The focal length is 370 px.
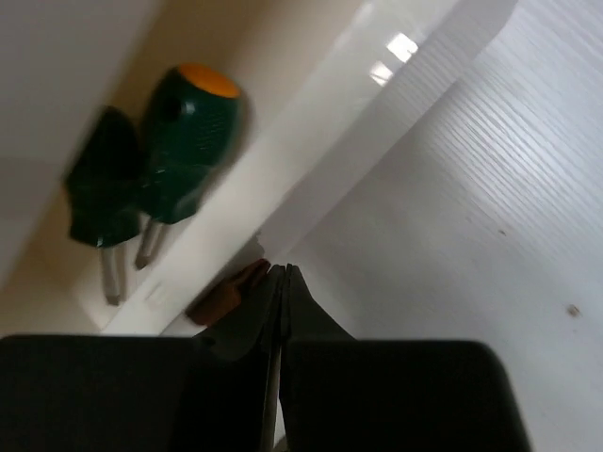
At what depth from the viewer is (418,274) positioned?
0.736 feet

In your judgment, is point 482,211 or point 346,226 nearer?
point 482,211

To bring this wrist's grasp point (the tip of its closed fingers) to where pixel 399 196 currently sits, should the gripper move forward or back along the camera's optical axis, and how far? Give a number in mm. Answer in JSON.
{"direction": "forward", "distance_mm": 69}

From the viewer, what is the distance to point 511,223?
7.94 inches

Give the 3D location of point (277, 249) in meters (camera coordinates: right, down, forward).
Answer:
(-0.017, 0.012, 0.252)

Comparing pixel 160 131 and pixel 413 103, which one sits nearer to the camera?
pixel 160 131

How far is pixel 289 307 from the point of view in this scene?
9.6 cm

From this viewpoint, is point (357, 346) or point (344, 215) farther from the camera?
point (344, 215)

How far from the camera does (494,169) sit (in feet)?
0.653

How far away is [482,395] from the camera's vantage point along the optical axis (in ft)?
0.100

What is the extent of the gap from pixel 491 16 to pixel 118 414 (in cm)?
22.9

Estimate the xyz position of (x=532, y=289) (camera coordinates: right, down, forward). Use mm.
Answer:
(129, 32, 204)

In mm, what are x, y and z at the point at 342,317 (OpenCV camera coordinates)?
(27, 58, 247)

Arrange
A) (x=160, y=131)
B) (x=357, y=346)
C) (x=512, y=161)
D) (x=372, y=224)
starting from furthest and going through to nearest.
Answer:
(x=372, y=224)
(x=512, y=161)
(x=160, y=131)
(x=357, y=346)

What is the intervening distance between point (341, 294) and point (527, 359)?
4.49 inches

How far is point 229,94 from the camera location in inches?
6.46

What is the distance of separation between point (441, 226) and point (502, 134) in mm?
59

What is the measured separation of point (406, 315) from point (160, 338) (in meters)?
0.217

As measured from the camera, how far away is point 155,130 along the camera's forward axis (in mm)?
162

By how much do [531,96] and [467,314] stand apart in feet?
0.409

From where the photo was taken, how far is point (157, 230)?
0.611ft

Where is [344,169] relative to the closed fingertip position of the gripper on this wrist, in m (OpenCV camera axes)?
(0.032, -0.054, 0.076)

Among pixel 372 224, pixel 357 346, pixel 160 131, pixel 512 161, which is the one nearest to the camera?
pixel 357 346

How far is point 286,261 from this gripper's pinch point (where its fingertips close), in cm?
10.4

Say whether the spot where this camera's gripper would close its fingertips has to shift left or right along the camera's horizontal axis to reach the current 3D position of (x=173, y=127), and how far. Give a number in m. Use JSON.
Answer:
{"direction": "left", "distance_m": 0.049}

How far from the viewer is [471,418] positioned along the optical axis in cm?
2.9

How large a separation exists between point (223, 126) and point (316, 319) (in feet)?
0.360
